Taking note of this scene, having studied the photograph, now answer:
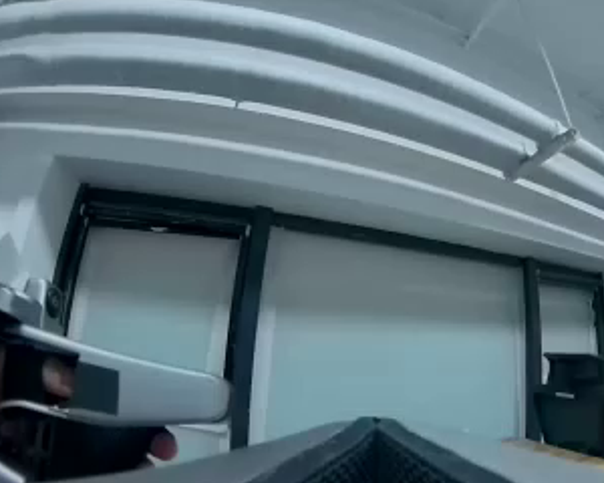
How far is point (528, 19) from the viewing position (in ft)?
4.95

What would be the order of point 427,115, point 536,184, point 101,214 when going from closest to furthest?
point 427,115, point 536,184, point 101,214

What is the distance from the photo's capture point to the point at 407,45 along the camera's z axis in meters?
1.60

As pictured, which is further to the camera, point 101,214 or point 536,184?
point 101,214

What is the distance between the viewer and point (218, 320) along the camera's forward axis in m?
1.39

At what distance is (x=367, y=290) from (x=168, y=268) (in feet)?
3.23

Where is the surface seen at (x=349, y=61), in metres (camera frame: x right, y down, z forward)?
(0.125, -0.563, 0.879)

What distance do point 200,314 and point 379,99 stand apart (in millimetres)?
1179

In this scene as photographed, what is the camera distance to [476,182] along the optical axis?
54.21 inches

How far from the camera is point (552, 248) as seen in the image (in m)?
1.43

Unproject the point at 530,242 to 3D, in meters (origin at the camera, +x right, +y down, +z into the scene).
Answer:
(1.287, -0.021, 1.415)

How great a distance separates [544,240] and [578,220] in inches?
15.86

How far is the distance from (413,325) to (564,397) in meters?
0.83

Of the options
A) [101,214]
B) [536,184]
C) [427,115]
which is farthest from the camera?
[101,214]

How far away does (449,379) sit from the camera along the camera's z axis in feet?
4.64

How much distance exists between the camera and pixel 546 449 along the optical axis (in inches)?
30.80

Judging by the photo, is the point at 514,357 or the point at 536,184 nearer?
the point at 536,184

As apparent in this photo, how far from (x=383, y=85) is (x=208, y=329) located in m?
1.26

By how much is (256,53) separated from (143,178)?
72.0 cm

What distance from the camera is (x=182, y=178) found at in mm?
1301

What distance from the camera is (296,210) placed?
1491 millimetres

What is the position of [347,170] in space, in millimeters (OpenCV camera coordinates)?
(193, -320, 1333)

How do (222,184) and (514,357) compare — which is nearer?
(222,184)
